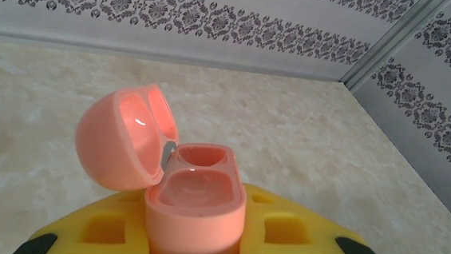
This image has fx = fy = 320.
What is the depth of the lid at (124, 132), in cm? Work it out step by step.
True size ≈ 2.0 cm
Endpoints: (111, 93), (142, 187)
Size in the image = √((142 − 111)² + (187 − 93)²) = 99 px
Depth = focal length × true size ÷ size in the image = 320 × 2.0 ÷ 99 = 6.5 cm
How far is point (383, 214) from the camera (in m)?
0.488
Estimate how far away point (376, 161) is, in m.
0.589
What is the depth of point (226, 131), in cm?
46.6
